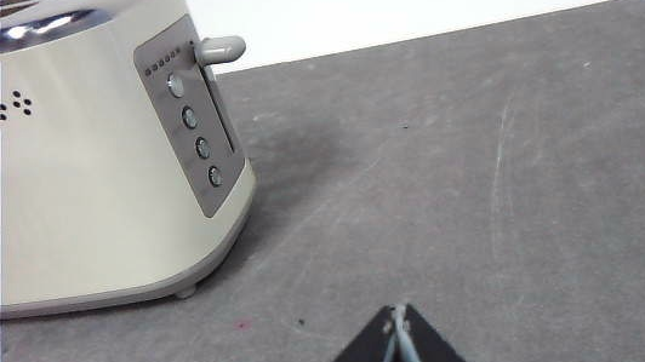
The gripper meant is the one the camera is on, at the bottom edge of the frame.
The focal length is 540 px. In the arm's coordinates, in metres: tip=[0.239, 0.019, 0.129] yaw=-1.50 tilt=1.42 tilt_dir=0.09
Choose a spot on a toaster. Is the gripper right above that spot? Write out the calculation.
Toaster: at (130, 179)
Where the gripper would land: below the picture
Gap right in the picture: about -0.154 m
Gap up in the picture: about 0.179 m
Picture right, in the arm's axes = (cos(yaw), sin(yaw)) = (cos(-1.50), sin(-1.50)) = (0.071, -0.997)
Picture up, in the arm's axes = (-sin(yaw), cos(yaw)) = (0.997, 0.071)
Move = gap right * picture right + gap up * picture up = -0.154 * (0.071, -0.997) + 0.179 * (0.997, 0.071) = (0.168, 0.166) m
Goal = tip + move = (0.239, 0.019) + (0.168, 0.166) = (0.407, 0.185) m
Length of the move = sqrt(0.168^2 + 0.166^2) = 0.236 m
Lined up (within 0.02 m)? 0.236 >= 0.02, so no
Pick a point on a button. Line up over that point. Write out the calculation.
Button: at (173, 81)
Where the gripper would land: below the picture
Gap right in the picture: about -0.132 m
Gap up in the picture: about 0.226 m
Picture right, in the arm's axes = (cos(yaw), sin(yaw)) = (cos(-1.50), sin(-1.50)) = (0.071, -0.997)
Picture up, in the arm's axes = (-sin(yaw), cos(yaw)) = (0.997, 0.071)
Move = gap right * picture right + gap up * picture up = -0.132 * (0.071, -0.997) + 0.226 * (0.997, 0.071) = (0.216, 0.148) m
Goal = tip + move = (0.239, 0.019) + (0.216, 0.148) = (0.455, 0.167) m
Length of the move = sqrt(0.216^2 + 0.148^2) = 0.262 m
Lined up already (within 0.02 m)? 0.262 >= 0.02, so no
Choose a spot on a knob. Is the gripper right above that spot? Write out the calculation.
Knob: at (213, 51)
Where the gripper would land: below the picture
Gap right in the picture: about -0.112 m
Gap up in the picture: about 0.253 m
Picture right, in the arm's axes = (cos(yaw), sin(yaw)) = (cos(-1.50), sin(-1.50)) = (0.071, -0.997)
Picture up, in the arm's axes = (-sin(yaw), cos(yaw)) = (0.997, 0.071)
Move = gap right * picture right + gap up * picture up = -0.112 * (0.071, -0.997) + 0.253 * (0.997, 0.071) = (0.244, 0.130) m
Goal = tip + move = (0.239, 0.019) + (0.244, 0.130) = (0.483, 0.149) m
Length of the move = sqrt(0.244^2 + 0.130^2) = 0.276 m
Lined up (within 0.02 m)? 0.276 >= 0.02, so no
